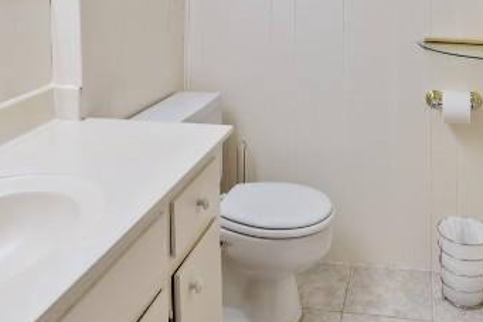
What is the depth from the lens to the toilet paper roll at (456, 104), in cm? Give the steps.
Edges: (455, 90), (455, 123)
Actual size parallel to the image plane ≈ 12.5 cm
Size in pixels = 123 - 90 = 33 px
Focal length ≈ 670 px
Depth = focal length · actual size / size in pixels = 670 · 12.5 / 33 = 253.8 cm
